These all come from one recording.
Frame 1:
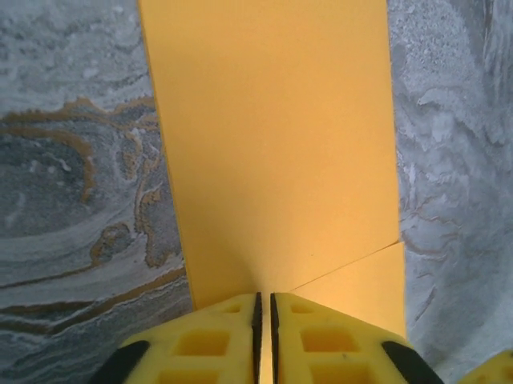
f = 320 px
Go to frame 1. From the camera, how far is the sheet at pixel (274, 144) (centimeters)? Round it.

9

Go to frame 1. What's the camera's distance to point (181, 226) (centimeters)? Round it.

8

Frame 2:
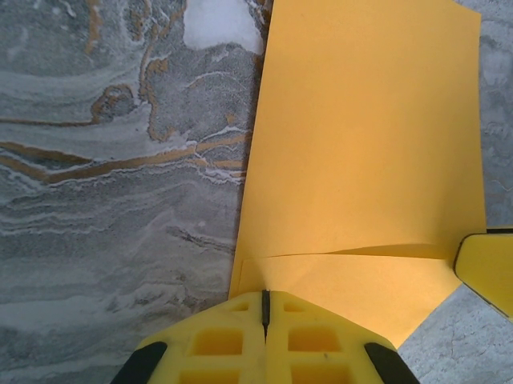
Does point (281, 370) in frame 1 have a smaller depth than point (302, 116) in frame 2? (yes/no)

yes

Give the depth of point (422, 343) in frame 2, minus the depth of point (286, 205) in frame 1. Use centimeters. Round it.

4

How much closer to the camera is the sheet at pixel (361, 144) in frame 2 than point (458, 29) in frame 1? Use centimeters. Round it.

6

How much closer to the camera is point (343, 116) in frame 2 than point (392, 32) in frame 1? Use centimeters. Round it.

3

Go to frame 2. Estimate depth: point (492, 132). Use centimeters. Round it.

15

